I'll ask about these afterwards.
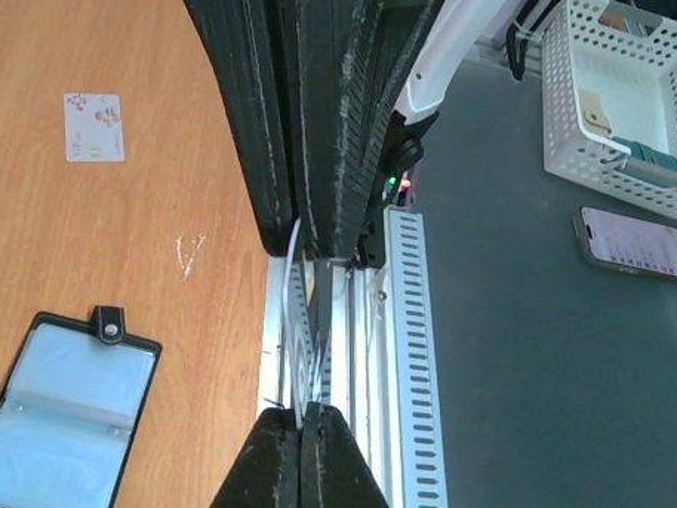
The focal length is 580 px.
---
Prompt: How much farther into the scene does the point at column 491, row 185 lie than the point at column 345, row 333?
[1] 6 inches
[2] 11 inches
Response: [1] 6 inches

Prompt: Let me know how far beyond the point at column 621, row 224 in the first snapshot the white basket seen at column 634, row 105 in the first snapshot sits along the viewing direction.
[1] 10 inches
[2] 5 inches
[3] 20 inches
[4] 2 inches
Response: [2] 5 inches

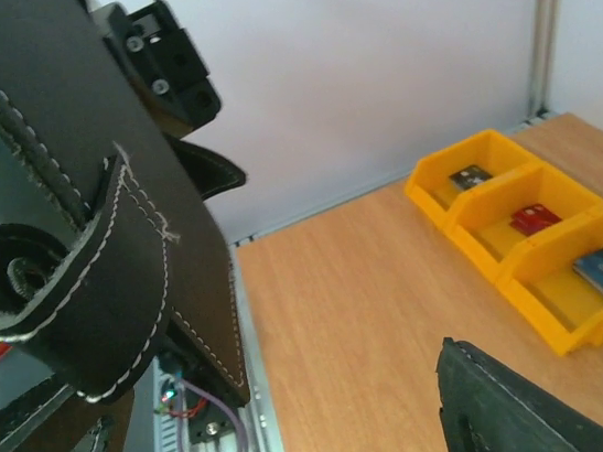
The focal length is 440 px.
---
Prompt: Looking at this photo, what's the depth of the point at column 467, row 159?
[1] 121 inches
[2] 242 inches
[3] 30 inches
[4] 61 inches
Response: [3] 30 inches

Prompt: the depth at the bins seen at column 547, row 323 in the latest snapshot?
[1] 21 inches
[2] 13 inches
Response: [1] 21 inches

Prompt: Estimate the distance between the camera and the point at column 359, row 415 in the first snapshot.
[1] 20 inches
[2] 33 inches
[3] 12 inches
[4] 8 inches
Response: [1] 20 inches

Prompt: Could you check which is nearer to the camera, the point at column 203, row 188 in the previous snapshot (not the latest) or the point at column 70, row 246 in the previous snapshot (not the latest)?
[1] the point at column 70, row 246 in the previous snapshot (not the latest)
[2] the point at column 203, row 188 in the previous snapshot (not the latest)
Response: [1] the point at column 70, row 246 in the previous snapshot (not the latest)

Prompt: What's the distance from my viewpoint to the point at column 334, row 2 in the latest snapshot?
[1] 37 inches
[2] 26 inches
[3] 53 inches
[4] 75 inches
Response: [2] 26 inches

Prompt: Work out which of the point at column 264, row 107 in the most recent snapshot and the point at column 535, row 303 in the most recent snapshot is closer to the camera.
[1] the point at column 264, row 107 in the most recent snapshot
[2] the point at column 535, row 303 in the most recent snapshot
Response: [2] the point at column 535, row 303 in the most recent snapshot

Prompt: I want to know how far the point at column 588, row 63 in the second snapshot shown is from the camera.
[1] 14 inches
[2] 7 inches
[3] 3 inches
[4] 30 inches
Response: [4] 30 inches

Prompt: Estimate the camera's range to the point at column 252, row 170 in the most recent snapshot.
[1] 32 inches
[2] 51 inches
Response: [1] 32 inches

